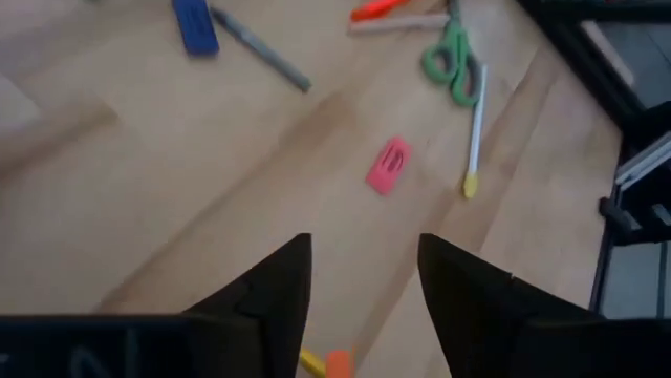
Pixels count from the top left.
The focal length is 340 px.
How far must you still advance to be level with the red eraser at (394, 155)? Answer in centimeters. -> Around 17.4 cm forward.
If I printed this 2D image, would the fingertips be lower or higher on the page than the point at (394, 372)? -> The fingertips are higher in the 2D image.
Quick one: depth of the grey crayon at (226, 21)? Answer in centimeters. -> It's 24.2 cm away.
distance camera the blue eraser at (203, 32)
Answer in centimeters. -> About 22.8 cm.
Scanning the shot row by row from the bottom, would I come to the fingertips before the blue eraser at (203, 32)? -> Yes.
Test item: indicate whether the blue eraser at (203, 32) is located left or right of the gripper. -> Left, that's it.
